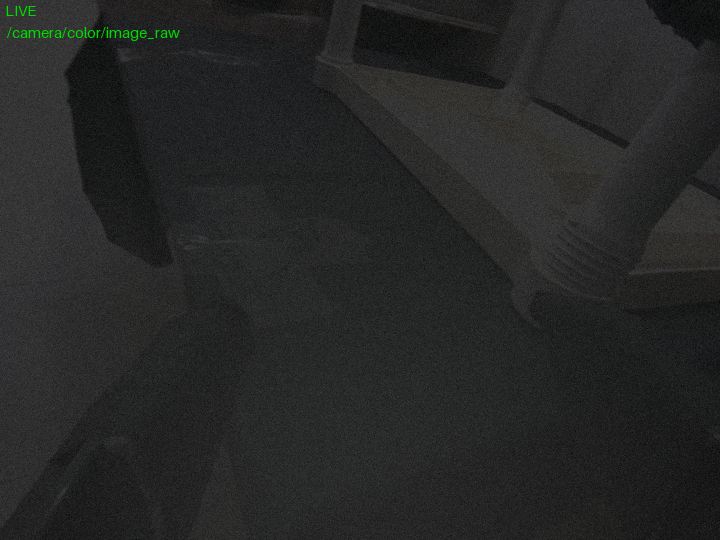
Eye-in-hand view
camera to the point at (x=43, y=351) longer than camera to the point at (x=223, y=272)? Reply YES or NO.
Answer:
YES
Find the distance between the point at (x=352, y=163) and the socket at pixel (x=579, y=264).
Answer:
0.224 m
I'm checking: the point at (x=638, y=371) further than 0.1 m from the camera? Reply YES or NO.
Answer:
NO
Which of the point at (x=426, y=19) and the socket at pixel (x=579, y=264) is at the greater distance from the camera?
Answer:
The point at (x=426, y=19)
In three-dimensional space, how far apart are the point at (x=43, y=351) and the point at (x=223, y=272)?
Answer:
0.935 m
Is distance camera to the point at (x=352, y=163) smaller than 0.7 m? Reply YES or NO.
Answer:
YES
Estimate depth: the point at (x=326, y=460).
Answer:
0.182 m
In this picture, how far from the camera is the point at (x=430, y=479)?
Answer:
0.189 m
